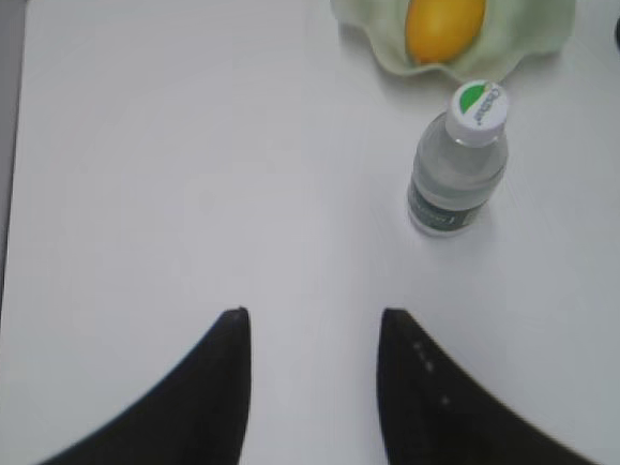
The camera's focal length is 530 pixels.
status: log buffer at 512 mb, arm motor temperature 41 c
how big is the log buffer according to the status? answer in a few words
512 mb

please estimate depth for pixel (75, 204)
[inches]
19.0

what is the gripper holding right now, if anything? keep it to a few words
nothing, it's empty

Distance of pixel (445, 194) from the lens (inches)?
13.8

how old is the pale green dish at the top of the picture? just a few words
can't tell from the photo

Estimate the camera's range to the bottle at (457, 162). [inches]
12.8

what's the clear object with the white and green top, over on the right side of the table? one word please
bottle

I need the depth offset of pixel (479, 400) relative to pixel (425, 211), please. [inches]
-12.2

